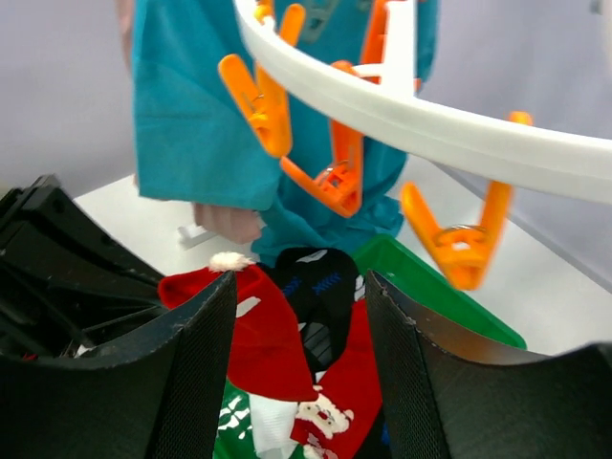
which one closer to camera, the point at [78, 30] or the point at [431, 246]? When the point at [78, 30] and the point at [431, 246] are compared by distance to the camera, the closer is the point at [431, 246].
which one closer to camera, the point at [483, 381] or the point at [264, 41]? When the point at [483, 381] and the point at [264, 41] are compared by distance to the camera, the closer is the point at [483, 381].
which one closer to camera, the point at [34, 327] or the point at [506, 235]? When the point at [34, 327] and the point at [506, 235] are compared by distance to the camera, the closer is the point at [34, 327].
